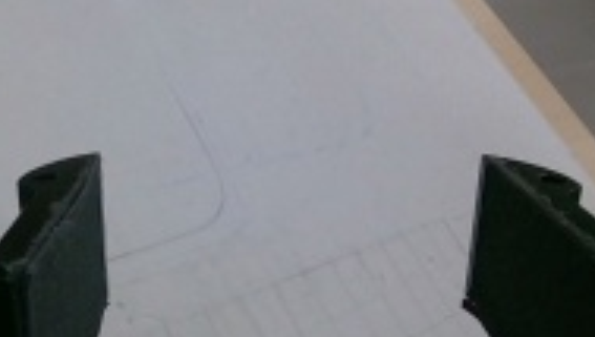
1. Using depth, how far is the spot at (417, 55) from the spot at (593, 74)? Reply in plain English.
Best guess: 2297 millimeters.
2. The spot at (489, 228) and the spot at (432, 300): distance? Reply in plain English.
Somewhere around 263 millimeters.
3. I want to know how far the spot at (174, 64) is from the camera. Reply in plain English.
It's roughly 347 millimeters from the lens.
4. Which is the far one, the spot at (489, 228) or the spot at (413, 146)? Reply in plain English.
The spot at (413, 146) is further.
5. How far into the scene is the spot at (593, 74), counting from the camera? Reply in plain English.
It's about 2567 millimeters away.
